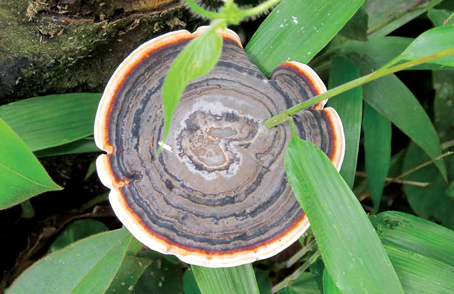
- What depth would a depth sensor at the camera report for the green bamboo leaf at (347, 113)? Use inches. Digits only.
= 11.1
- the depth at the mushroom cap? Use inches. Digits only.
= 9.2
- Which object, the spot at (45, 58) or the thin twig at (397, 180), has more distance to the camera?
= thin twig at (397, 180)
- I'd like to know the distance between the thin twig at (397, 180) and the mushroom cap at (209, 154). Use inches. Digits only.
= 5.8
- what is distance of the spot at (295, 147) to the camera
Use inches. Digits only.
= 9.0
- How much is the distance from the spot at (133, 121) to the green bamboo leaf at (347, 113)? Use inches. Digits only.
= 4.0
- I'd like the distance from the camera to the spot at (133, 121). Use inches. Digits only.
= 9.4
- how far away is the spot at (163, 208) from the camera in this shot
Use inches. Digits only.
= 9.2
